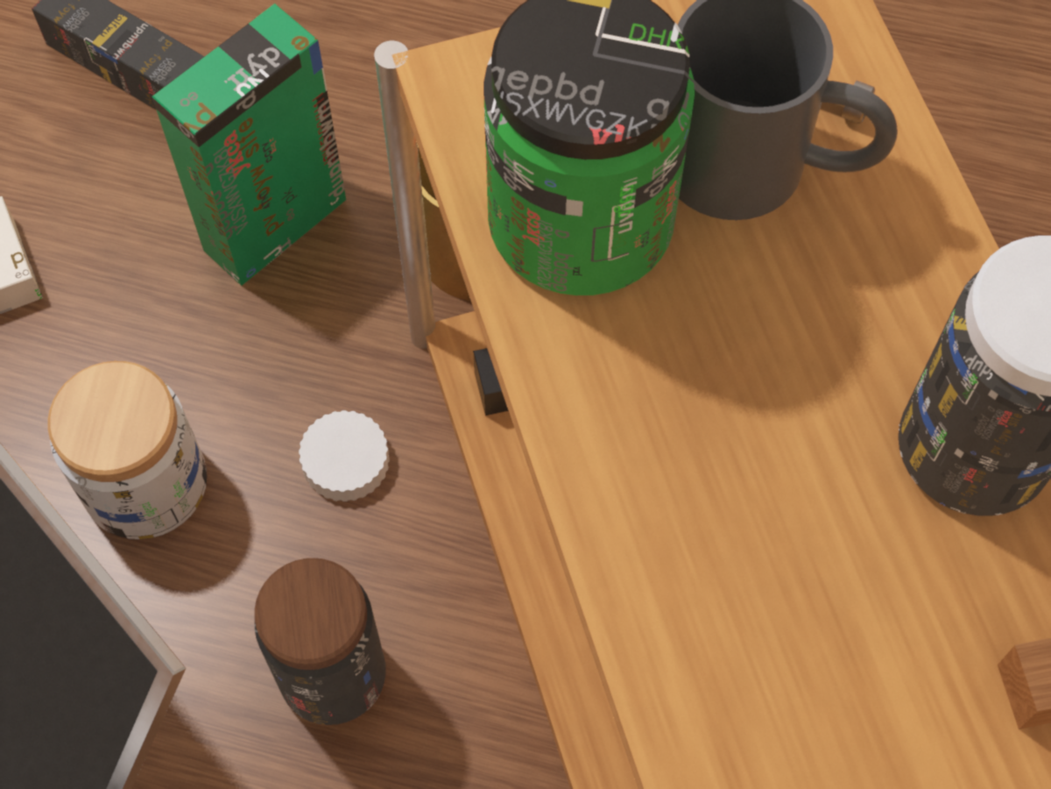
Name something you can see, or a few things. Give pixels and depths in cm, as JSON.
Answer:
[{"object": "cap", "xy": [344, 456], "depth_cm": 104.7}, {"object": "mug", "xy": [765, 72], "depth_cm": 79.0}]

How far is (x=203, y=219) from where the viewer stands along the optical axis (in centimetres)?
107.4

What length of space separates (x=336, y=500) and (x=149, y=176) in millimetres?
281

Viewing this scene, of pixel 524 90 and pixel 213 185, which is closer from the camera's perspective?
pixel 524 90

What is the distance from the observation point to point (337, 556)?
1.036 m

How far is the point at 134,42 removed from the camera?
1.156 m

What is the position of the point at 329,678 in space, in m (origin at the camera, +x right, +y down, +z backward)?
(-0.106, 0.154, -0.902)

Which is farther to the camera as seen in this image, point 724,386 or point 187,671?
point 187,671

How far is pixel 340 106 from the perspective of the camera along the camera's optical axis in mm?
1184

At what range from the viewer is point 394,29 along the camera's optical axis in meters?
1.213

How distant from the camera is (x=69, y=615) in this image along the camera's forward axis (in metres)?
0.844

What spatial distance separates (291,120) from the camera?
1027 millimetres

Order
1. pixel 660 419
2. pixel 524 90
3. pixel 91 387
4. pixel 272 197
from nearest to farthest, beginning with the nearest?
pixel 524 90, pixel 660 419, pixel 91 387, pixel 272 197

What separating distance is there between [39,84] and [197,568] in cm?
39.3

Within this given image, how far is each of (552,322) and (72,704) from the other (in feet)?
1.089

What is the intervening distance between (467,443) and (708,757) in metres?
0.407

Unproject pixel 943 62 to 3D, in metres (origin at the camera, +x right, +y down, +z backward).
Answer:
(0.302, -0.239, -1.201)

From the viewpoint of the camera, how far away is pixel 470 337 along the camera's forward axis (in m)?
1.084
